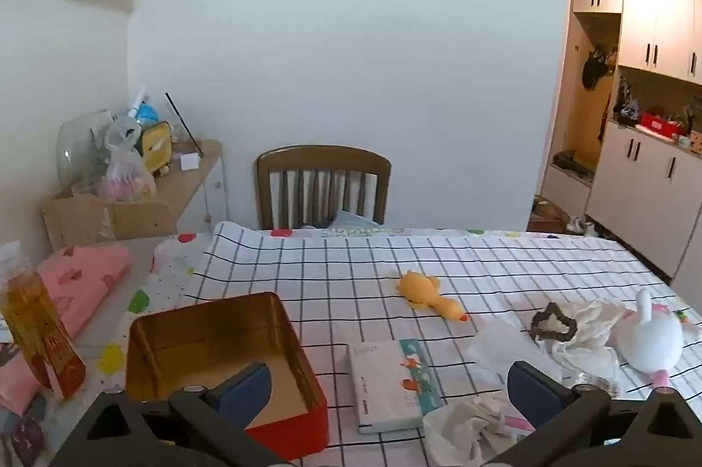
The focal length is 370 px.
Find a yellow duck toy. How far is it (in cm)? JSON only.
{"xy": [417, 287], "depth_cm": 52.1}
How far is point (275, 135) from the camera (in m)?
1.174
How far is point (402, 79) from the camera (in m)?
1.169
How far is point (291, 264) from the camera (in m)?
0.588
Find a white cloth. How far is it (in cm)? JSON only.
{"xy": [461, 431], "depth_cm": 32.9}
